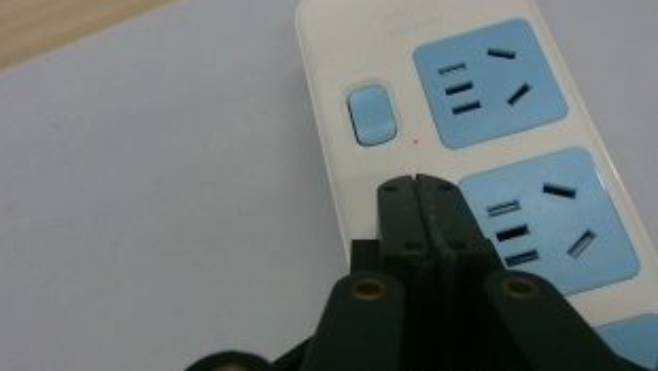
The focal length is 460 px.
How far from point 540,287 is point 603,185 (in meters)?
0.052

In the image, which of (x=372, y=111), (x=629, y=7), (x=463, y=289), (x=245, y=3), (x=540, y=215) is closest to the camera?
(x=463, y=289)

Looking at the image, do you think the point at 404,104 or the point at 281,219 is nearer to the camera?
the point at 404,104

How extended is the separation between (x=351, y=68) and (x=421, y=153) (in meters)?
0.034

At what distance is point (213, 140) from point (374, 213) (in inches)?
3.25

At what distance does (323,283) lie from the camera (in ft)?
0.469

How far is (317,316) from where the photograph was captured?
140mm

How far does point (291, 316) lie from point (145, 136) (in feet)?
0.291

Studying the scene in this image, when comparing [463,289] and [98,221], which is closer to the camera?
[463,289]

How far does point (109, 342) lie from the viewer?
15.3cm

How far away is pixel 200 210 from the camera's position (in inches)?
6.38

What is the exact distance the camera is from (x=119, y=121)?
7.22 inches

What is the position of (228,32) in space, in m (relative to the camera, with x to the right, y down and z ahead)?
(-0.039, -0.061, 0.187)

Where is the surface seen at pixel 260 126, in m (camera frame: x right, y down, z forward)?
(-0.024, -0.021, 0.168)

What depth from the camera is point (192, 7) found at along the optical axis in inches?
7.74

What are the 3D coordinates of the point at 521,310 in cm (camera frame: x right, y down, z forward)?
(2.7, 1.8, 6.2)

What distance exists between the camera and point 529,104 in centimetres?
11.6

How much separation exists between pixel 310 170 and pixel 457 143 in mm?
57

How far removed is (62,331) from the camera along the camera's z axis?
0.158 meters

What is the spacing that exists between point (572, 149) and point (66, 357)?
0.534 ft

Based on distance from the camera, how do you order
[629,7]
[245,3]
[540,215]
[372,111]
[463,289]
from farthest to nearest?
[245,3]
[629,7]
[372,111]
[540,215]
[463,289]

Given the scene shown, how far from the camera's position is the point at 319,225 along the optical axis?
15.0 centimetres

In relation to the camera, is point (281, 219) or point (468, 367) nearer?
point (468, 367)
